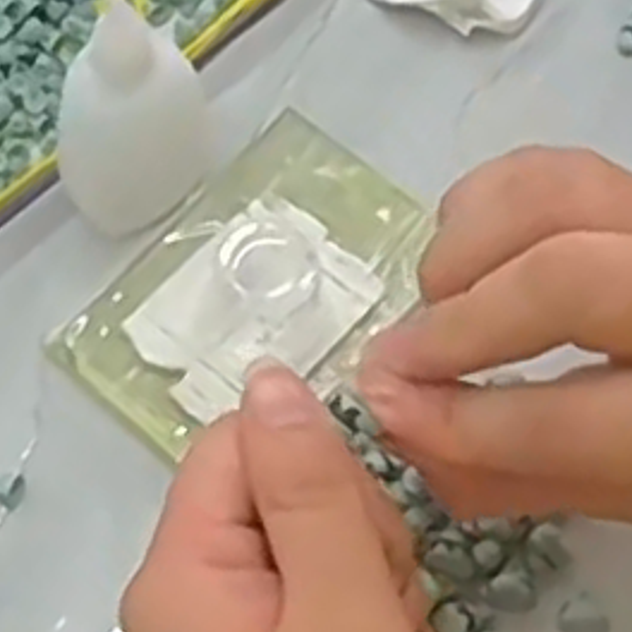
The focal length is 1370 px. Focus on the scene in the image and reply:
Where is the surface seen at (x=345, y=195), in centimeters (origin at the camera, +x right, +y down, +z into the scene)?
(0.9, -3.6, 41.3)

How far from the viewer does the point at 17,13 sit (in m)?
0.420

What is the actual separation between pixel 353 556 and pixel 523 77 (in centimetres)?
22.5

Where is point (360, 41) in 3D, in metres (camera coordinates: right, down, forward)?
(0.014, -0.089, 0.443)

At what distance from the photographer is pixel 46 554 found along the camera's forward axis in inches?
14.57

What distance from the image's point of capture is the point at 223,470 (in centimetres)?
27.4

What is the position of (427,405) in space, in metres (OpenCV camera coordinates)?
(0.022, 0.017, 0.278)

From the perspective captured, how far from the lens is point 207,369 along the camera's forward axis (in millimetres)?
386

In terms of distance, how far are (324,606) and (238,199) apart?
18.1cm

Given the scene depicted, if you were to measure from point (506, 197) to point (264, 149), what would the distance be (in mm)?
155

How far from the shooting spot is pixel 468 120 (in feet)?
1.429

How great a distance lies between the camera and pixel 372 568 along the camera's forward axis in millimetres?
260

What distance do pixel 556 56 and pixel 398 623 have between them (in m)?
0.242

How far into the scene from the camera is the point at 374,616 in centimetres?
25.4

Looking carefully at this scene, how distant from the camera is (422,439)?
0.277 m

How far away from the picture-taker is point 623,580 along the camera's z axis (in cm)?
37.3

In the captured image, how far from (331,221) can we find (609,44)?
0.113 metres
